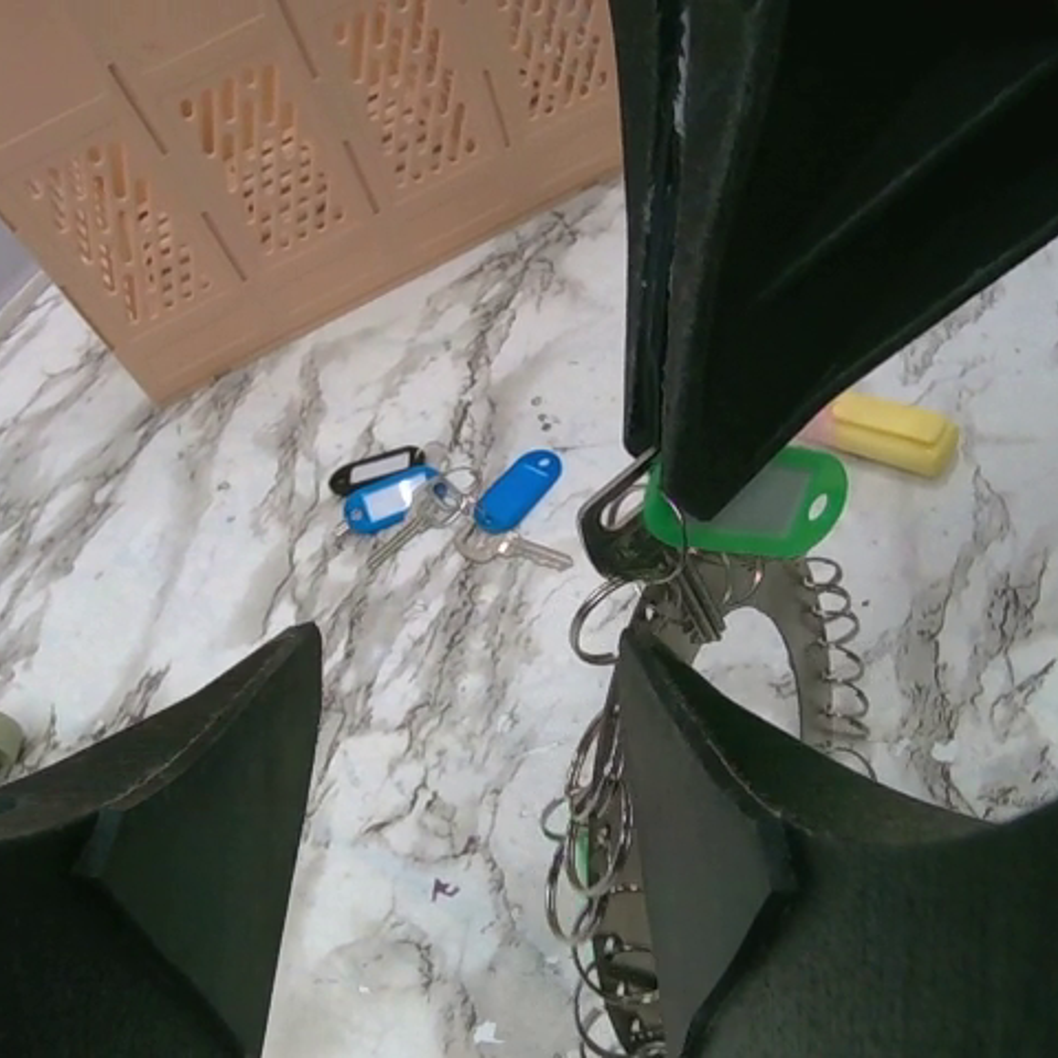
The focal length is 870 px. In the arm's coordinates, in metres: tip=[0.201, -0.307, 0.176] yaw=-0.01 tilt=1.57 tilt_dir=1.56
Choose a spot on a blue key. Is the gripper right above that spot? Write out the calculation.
Blue key: at (532, 474)
Spot straight below the gripper: (637, 916)
Error right in the image: about -0.027 m
Error up in the image: about 0.186 m
Image right, in the arm's axes = (cos(yaw), sin(yaw)) = (cos(-0.01), sin(-0.01)) = (1.000, -0.010)
Image up, in the arm's axes = (-sin(yaw), cos(yaw)) = (0.010, 1.000)
Move = error right * image right + error up * image up = -0.027 * (1.000, -0.010) + 0.186 * (0.010, 1.000) = (-0.025, 0.186) m
Goal = tip + move = (0.201, -0.307) + (-0.025, 0.186) = (0.176, -0.121) m
Length of the move = sqrt((-0.025)^2 + 0.186^2) = 0.188 m
Lined up (within 0.02 m)? 0.188 >= 0.02, so no
